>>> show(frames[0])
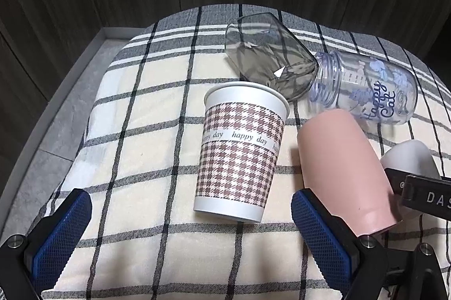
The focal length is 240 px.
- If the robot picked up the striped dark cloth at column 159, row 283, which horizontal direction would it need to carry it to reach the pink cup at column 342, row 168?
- right
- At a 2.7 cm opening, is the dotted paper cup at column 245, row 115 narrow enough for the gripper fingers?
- no
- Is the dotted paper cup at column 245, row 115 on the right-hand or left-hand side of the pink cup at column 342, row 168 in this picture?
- left
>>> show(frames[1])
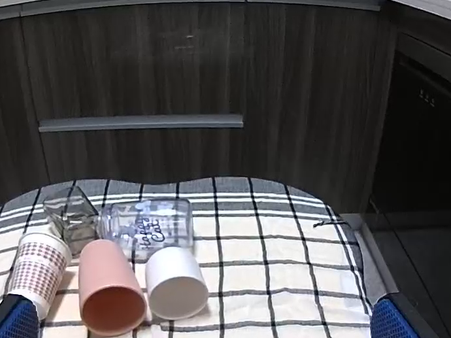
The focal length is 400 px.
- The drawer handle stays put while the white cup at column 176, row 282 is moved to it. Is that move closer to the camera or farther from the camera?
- farther
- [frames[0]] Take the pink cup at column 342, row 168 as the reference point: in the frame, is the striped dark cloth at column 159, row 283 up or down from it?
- down
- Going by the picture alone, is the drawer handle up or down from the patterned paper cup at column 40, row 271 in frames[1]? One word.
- up
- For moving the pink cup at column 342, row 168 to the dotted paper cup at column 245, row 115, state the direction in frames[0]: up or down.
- up
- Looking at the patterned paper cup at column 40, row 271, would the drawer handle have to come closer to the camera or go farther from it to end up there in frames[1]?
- closer
